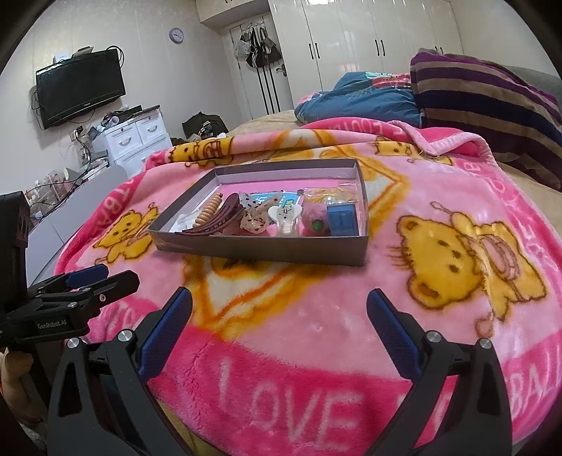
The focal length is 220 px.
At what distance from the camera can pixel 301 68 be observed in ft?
6.841

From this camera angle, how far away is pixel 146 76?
136.5 cm

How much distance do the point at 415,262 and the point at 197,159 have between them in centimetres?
59.4

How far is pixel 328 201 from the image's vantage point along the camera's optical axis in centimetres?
26.7

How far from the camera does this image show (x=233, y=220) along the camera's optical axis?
278 millimetres

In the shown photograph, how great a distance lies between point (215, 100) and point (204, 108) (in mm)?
313

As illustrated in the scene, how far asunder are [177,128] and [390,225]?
237.6 cm

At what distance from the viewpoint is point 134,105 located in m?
1.351

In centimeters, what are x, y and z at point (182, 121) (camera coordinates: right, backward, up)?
(-108.5, -199.7, 122.7)

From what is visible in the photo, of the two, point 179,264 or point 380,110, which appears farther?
point 380,110

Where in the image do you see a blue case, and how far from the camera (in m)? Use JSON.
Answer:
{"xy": [340, 219], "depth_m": 0.225}

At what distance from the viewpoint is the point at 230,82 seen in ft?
8.995

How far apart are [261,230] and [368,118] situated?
0.549 m

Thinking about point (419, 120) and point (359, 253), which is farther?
point (419, 120)

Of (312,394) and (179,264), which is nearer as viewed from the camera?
(312,394)

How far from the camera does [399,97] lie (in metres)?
0.507

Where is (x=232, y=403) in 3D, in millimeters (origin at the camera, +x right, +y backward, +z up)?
(-40, -133, -143)

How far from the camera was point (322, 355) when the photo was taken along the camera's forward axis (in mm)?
149
